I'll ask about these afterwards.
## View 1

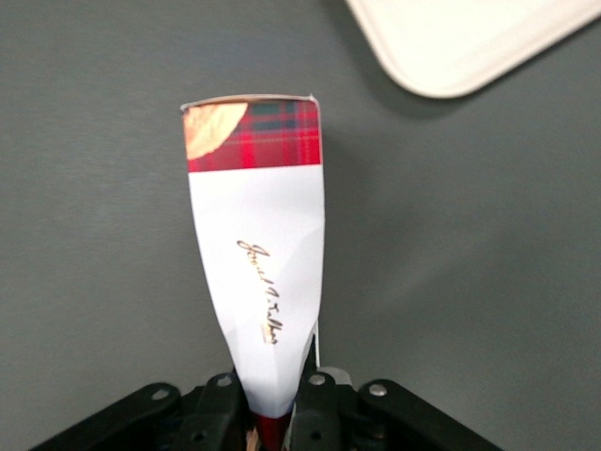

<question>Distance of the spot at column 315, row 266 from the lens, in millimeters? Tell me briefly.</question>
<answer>The depth is 112 millimetres.</answer>
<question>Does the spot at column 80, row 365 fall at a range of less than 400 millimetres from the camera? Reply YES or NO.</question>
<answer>YES</answer>
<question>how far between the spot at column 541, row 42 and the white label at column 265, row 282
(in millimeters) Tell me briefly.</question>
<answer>About 175 millimetres.</answer>
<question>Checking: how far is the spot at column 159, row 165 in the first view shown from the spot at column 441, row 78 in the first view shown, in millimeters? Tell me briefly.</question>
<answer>I'd say 142 millimetres.</answer>
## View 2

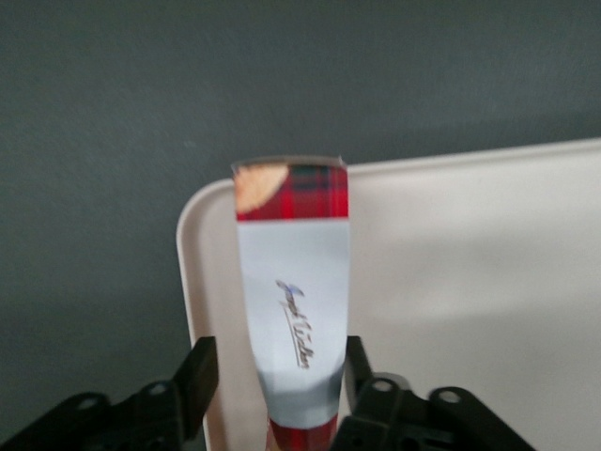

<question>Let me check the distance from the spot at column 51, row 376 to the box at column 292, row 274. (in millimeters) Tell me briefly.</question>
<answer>approx 184 millimetres</answer>
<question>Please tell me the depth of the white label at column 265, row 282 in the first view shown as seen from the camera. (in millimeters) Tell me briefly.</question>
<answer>108 millimetres.</answer>
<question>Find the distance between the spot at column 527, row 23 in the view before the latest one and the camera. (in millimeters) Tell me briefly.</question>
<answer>Roughly 170 millimetres from the viewpoint.</answer>
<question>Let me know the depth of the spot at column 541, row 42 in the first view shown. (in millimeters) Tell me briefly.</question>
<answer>I'd estimate 172 millimetres.</answer>
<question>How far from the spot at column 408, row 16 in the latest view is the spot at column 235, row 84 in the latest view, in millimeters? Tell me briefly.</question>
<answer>Around 100 millimetres.</answer>
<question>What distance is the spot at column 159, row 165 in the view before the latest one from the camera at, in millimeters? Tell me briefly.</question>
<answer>178 millimetres, roughly.</answer>
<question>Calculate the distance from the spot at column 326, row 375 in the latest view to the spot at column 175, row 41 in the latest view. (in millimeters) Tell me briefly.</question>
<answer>It's about 184 millimetres.</answer>
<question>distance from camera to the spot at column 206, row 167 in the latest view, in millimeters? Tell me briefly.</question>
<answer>Looks like 203 millimetres.</answer>
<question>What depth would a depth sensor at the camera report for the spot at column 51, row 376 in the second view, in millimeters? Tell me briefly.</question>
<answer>That's 213 millimetres.</answer>
